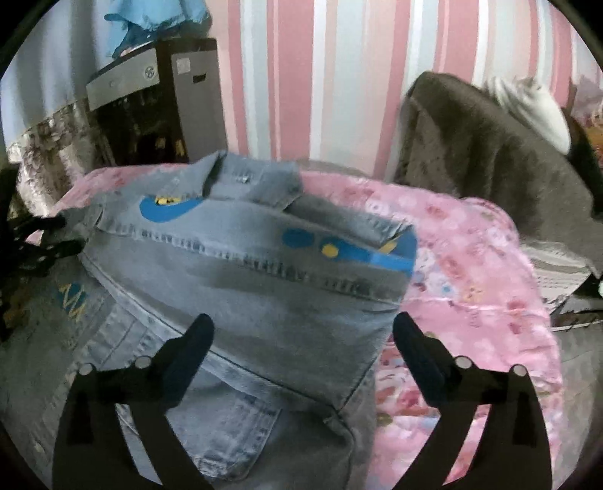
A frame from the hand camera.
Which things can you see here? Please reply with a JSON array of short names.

["denim garment", "pink floral bedspread", "striped wall", "dark boxy object", "light blue cloth", "dark grey-brown cloth", "white cloth", "black gripper fingers"]

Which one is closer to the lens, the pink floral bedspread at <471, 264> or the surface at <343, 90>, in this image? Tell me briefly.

The closer one is the pink floral bedspread at <471, 264>.

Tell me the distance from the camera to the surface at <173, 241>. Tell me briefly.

Its depth is about 21.5 centimeters.

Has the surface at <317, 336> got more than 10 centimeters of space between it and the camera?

yes

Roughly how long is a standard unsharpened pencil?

About 19 cm

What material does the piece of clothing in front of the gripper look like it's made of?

It looks like it is made of denim.

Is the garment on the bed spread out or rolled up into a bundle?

It is spread out across the bed.

